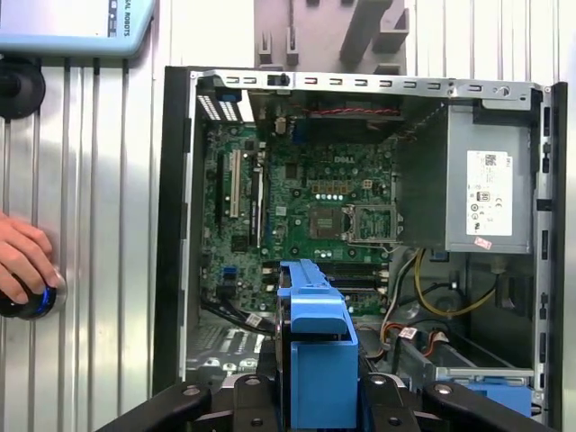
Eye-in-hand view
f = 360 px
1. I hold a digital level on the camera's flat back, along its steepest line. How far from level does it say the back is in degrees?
2°.
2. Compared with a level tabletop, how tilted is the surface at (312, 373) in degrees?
3°.
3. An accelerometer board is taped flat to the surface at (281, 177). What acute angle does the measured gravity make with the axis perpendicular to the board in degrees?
1°.
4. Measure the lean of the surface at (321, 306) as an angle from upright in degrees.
17°.
